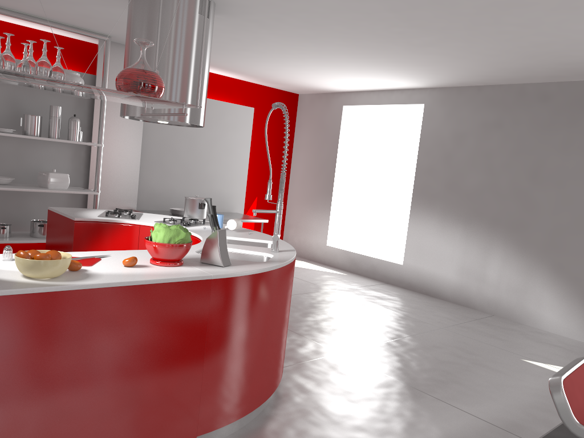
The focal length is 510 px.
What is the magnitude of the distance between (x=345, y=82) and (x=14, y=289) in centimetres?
562

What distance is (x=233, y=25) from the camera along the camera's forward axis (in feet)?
14.8

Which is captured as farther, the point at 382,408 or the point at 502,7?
the point at 502,7

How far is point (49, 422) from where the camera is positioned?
1918 mm

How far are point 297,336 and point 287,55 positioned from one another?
3.00 meters

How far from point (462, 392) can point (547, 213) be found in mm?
2695

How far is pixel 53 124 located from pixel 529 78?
16.1ft

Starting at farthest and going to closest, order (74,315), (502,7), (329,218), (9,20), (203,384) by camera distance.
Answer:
(329,218)
(9,20)
(502,7)
(203,384)
(74,315)

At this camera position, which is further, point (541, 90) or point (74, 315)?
point (541, 90)

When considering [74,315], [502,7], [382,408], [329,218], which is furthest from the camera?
[329,218]

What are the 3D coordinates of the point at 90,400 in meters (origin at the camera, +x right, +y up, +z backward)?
(-0.80, -0.72, -2.02)

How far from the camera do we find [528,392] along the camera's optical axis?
362 centimetres

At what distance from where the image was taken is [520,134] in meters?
5.55

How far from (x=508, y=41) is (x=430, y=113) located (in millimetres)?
2337

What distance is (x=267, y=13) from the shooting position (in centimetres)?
404

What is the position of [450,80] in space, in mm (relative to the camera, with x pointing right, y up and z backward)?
(1813, 1591, -5795)

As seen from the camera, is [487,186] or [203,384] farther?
[487,186]

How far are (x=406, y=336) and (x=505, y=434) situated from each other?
167 cm

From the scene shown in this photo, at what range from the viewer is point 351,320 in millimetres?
4915

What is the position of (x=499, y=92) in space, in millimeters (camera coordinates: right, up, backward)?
(2356, 1438, -5733)

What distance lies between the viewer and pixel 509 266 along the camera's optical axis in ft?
18.5

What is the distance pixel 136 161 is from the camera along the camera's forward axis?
20.1 ft

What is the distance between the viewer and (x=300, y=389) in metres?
3.26
